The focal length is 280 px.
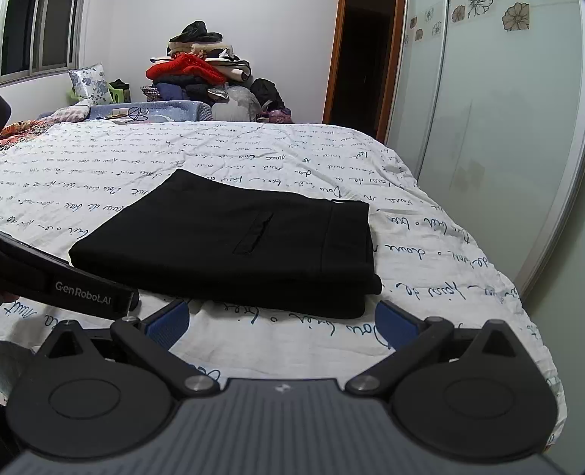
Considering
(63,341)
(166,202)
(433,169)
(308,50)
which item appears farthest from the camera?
(308,50)

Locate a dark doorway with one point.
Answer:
(363, 57)

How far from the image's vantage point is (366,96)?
3.69 metres

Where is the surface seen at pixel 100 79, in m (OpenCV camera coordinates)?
(-1.974, -1.644, 2.080)

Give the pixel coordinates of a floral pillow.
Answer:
[91,82]

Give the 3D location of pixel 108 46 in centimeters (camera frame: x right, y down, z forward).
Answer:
(-221.9, -234.2, 228.9)

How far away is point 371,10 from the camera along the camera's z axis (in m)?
2.38

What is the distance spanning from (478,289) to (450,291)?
0.04m

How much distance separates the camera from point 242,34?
7.625 feet

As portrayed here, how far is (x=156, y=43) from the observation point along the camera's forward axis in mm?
2334

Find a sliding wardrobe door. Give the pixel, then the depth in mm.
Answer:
(499, 144), 543 mm

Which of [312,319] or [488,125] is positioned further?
[488,125]

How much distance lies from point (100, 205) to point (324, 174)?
0.36 metres

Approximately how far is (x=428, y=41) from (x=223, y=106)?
174.4 cm

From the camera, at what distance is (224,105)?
2199 millimetres

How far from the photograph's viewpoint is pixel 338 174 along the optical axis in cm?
47.9

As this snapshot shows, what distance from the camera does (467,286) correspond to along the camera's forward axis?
242 mm

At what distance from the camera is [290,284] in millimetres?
198

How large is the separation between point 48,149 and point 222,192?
67.6cm

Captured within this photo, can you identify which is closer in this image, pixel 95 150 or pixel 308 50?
pixel 95 150
